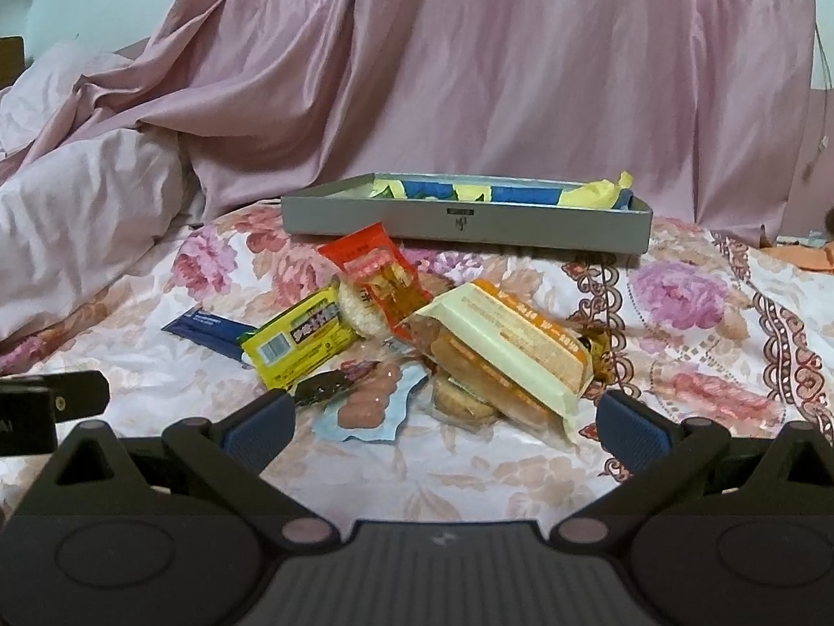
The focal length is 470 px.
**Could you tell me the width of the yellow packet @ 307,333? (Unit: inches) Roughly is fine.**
2 inches

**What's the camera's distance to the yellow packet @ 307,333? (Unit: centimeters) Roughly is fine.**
36 centimeters

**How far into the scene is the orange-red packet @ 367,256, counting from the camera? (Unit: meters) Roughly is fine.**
0.40 meters

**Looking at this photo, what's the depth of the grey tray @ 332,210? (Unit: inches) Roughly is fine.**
17 inches

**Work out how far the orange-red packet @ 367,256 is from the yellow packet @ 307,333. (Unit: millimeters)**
83 millimeters

